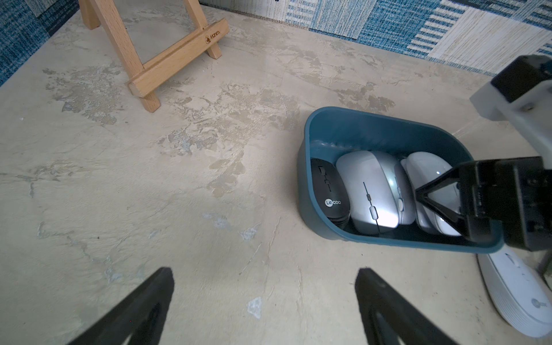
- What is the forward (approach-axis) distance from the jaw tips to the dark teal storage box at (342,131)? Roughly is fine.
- 8in
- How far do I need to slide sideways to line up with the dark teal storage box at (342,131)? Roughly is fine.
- Right: 4in
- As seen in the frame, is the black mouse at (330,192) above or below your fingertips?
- Above
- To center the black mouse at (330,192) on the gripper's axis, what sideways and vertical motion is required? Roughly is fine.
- Right: 3in / down: 2in
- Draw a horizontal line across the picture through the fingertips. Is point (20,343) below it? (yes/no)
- Yes
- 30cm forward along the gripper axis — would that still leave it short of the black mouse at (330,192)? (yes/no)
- No
